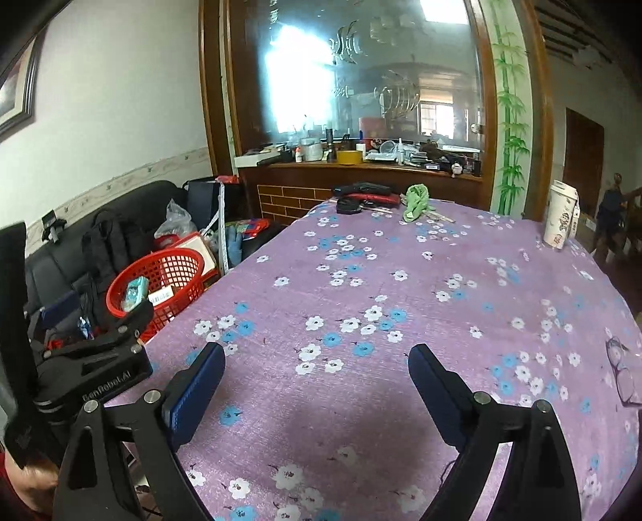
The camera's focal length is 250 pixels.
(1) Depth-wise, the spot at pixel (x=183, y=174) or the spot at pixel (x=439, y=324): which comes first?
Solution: the spot at pixel (x=439, y=324)
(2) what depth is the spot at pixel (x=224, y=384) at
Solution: about 9.5 inches
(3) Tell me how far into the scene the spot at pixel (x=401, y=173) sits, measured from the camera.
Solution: about 32.8 inches
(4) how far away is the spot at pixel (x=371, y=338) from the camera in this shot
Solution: about 11.3 inches
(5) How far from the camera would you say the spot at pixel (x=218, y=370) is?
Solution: about 4.1 inches
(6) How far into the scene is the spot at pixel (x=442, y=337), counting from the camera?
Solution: about 10.7 inches
